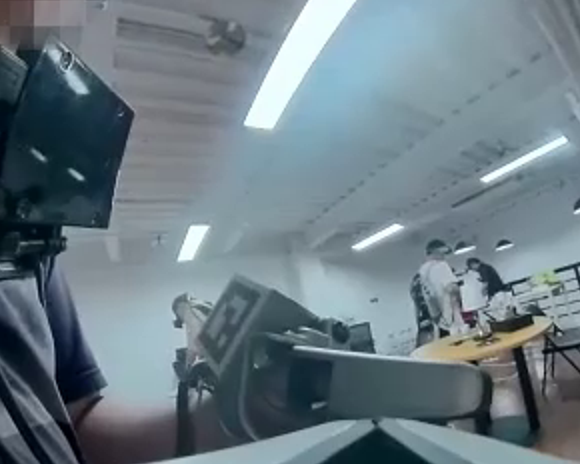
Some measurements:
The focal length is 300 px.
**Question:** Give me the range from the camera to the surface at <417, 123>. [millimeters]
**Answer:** I'd say 2974mm.

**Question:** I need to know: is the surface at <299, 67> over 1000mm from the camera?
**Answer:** Yes

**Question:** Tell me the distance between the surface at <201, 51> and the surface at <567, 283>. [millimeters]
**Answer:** It comes to 5063mm.

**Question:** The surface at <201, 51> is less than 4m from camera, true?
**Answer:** Yes

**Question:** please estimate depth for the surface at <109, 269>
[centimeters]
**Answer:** Somewhere near 418.6cm.

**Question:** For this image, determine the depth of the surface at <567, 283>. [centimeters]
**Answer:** The depth is 311.1cm.

